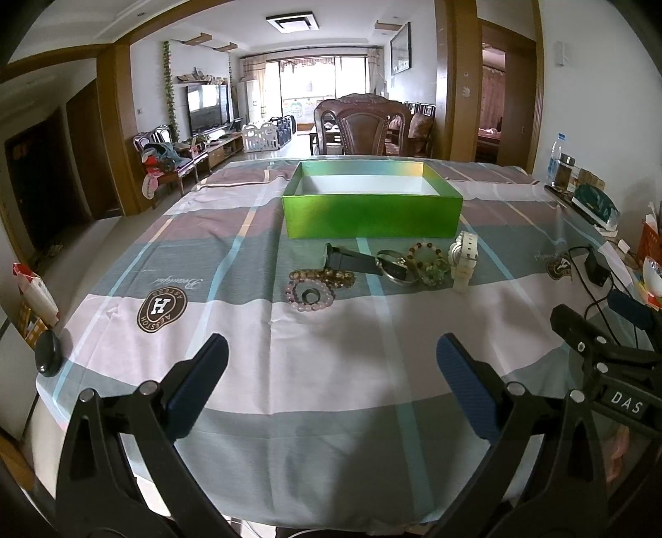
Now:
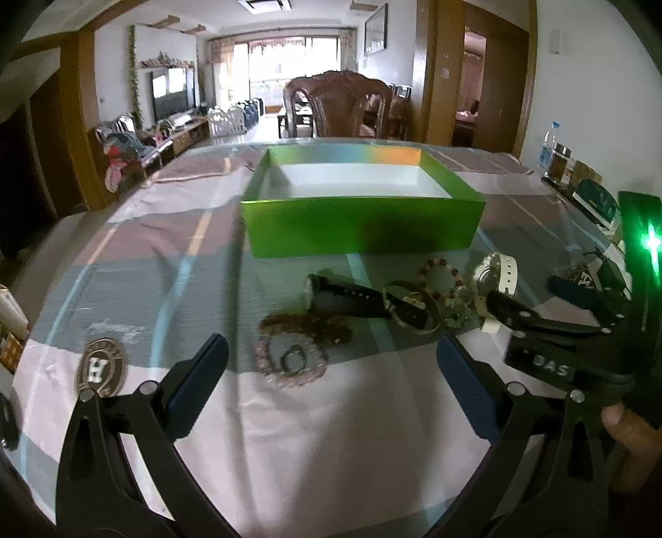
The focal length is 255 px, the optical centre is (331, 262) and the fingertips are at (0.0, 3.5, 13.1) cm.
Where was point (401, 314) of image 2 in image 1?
[389, 271]
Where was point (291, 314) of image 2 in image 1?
[312, 269]
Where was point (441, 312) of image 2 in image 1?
[420, 273]
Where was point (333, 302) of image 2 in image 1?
[341, 261]
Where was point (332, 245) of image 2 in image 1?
[347, 232]
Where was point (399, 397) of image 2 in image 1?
[382, 321]
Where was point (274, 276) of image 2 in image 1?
[304, 250]
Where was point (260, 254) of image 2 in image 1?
[293, 236]
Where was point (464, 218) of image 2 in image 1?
[447, 211]
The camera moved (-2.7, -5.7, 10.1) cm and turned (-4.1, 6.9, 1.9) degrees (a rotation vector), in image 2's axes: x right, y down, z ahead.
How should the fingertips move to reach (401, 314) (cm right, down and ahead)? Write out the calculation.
In image 1: (389, 271)
Lens distortion: small
With the camera's turn undone = (389, 271) rotated by (4.1, -6.9, -1.9) degrees = (357, 251)
Shift in y = 251 - 314 = -63 px
Pixels from centre = 251 - 262 = -11 px
Depth = (focal length * move down - pixels from centre * move ahead) / shift = (255 * (-5.7) - (-11) * 10.1) / (-63) = (-1453.5 - (-111.1)) / (-63) = -1342.4 / (-63) = 21.3 cm
Right of the camera ≈ 6.2 cm
Down from the camera ≈ 4.6 cm
Offset = (right, down, depth) - fingertips = (6.2, 4.6, 21.3) - (0.0, 3.5, 13.1) = (6.2, 1.1, 8.2) cm
If I closed now, would that point be between the fingertips? no
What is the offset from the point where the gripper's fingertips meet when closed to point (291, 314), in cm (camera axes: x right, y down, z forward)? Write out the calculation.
In image 1: (312, 269)
Lens distortion: small
With the camera's turn undone = (312, 269) rotated by (4.1, -6.9, -1.9) degrees = (281, 252)
Shift in y = 252 - 314 = -62 px
Pixels from centre = 252 - 262 = -10 px
Depth = (focal length * move down - pixels from centre * move ahead) / shift = (255 * (-5.7) - (-10) * 10.1) / (-62) = (-1453.5 - (-101)) / (-62) = -1352.5 / (-62) = 21.8 cm
Right of the camera = (x - centre x) * depth / focal length = (291 - 331) * 21.8 / 255 = -3.4 cm
Down from the camera = (y - centre y) * depth / focal length = (314 - 262) * 21.8 / 255 = 4.4 cm
Offset = (right, down, depth) - fingertips = (-3.4, 4.4, 21.8) - (0.0, 3.5, 13.1) = (-3.4, 0.9, 8.7) cm
If I closed now, would that point be between the fingertips? no
